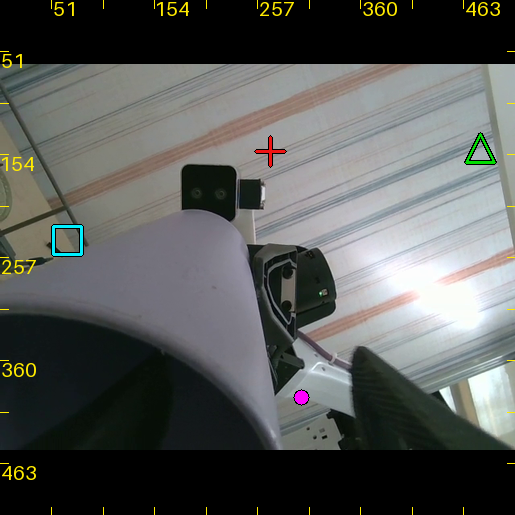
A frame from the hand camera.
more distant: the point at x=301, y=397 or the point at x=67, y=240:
the point at x=67, y=240
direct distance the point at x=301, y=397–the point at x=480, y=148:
72cm
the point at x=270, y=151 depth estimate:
68cm
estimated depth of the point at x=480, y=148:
72cm
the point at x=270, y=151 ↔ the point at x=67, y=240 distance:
44cm
